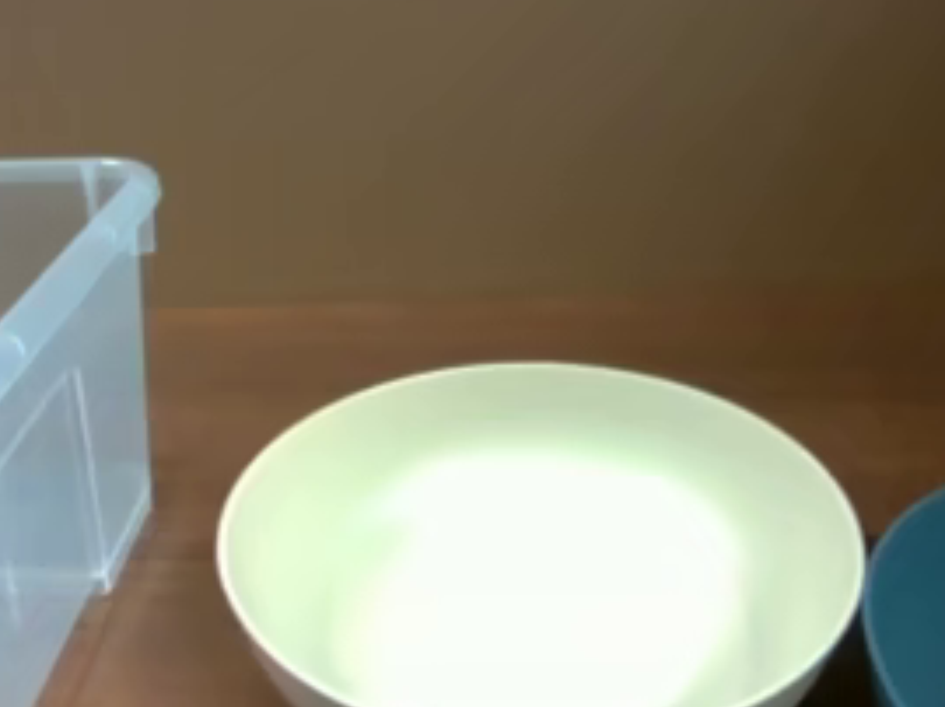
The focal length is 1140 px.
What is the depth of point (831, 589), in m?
0.334
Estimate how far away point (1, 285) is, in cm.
43.2
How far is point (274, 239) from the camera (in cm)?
62.3
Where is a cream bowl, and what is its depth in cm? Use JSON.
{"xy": [544, 551], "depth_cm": 42.3}
